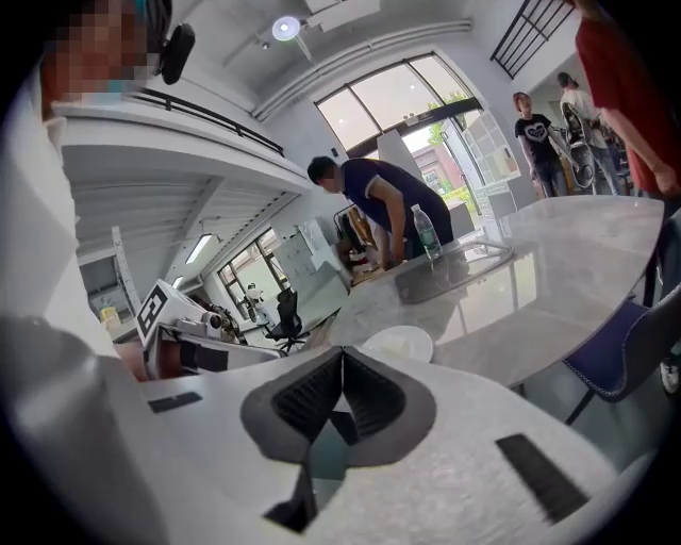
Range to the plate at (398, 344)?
The plate at (398, 344) sits about 274 millimetres away.
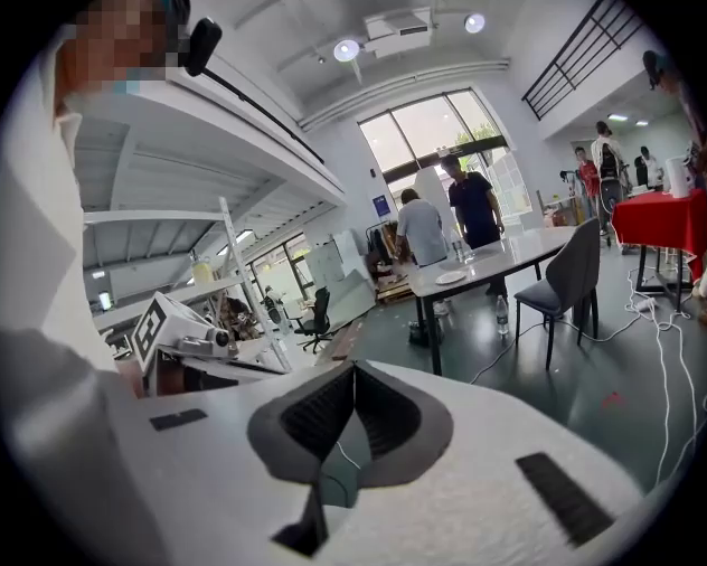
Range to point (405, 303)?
Point (405, 303) sits about 2756 millimetres away.
